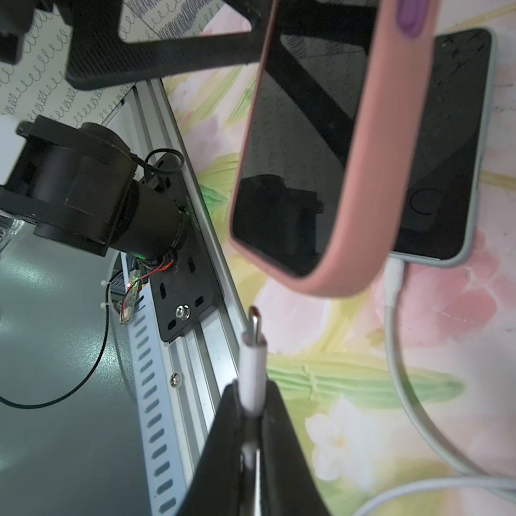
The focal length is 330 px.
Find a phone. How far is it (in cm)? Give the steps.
Location: (438, 221)
Endpoints: (428, 264), (476, 28)
Size in the image = sqrt((476 - 428)^2 + (264 - 28)^2) = 241 px
Physical size: about 15.1 cm
Distance from the camera = focal length * physical size / size in the image = 330 * 15.1 / 241 = 20.7 cm
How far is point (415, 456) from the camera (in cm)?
17.2
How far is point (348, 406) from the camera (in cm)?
19.9
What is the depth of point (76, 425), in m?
0.339
